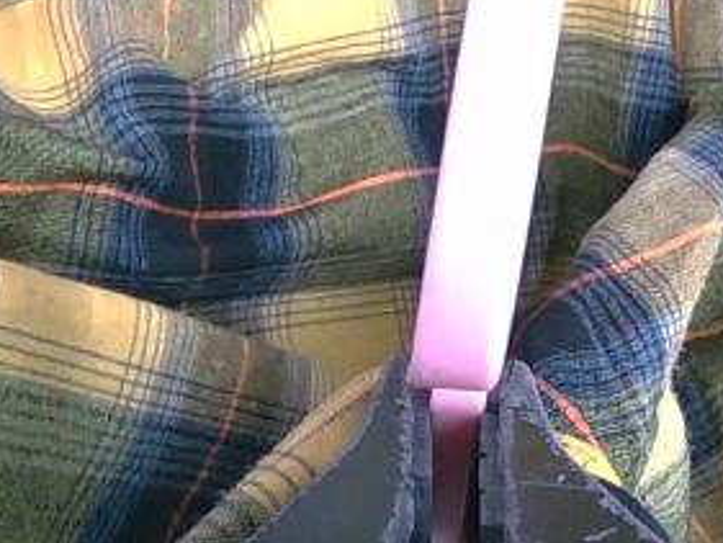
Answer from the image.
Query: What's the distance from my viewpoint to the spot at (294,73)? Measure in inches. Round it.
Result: roughly 11 inches
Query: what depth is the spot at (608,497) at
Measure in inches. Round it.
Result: roughly 4 inches
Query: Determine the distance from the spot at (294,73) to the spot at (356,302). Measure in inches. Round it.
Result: roughly 3 inches
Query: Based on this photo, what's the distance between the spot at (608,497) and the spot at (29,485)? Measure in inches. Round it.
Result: roughly 6 inches
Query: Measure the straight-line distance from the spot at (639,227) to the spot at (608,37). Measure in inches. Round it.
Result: roughly 5 inches
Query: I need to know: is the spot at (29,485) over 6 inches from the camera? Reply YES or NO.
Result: YES
